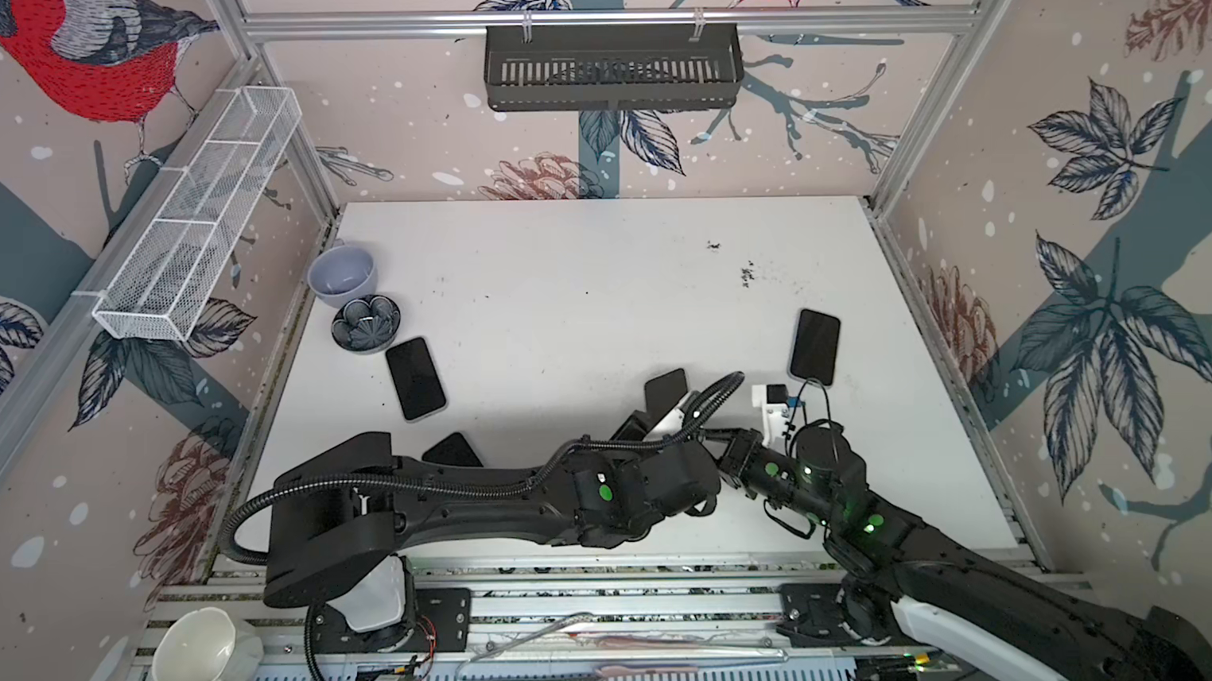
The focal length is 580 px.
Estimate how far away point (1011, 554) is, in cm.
81.9
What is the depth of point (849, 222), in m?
1.22
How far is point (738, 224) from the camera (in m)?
1.23
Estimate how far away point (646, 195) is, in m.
1.29
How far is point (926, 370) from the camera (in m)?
1.00
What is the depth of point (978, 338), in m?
0.98
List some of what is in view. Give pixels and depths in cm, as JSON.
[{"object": "black phone right side", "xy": [814, 350], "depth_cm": 98.8}, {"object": "black phone", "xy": [421, 392], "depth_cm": 95.8}, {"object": "aluminium front rail", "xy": [701, 633], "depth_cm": 73.7}, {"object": "black phone", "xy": [453, 448], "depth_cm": 89.4}]
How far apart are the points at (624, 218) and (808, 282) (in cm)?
38.6
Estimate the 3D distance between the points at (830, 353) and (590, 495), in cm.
61.8
